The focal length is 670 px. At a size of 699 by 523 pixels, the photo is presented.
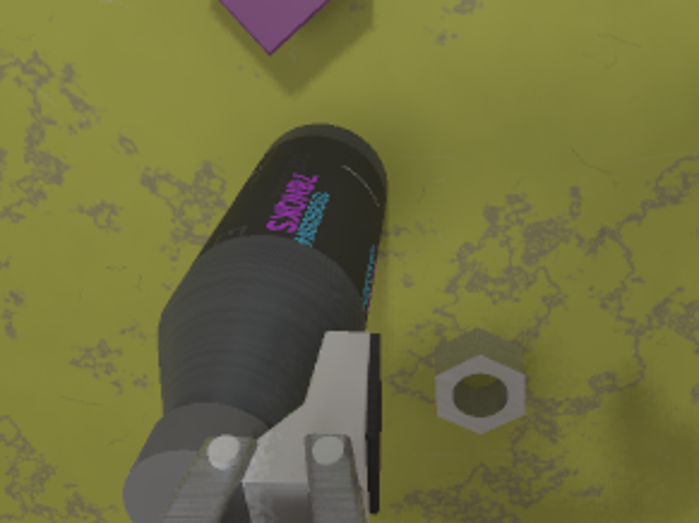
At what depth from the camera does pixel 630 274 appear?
0.28 m

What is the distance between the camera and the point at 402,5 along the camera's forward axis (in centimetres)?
23.9

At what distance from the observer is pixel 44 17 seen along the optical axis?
257mm

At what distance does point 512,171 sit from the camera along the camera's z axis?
265 millimetres

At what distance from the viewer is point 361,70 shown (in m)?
0.25

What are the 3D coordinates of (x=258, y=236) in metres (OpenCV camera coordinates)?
(-0.024, -0.007, 0.181)

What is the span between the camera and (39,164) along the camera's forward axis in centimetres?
28.8

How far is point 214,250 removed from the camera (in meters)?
0.18

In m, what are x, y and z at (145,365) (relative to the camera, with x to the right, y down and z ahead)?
(-0.097, 0.049, 0.336)

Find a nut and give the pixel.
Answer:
(479, 399)

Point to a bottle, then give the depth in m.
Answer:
[263,303], 0.161 m

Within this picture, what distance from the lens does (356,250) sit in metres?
0.20
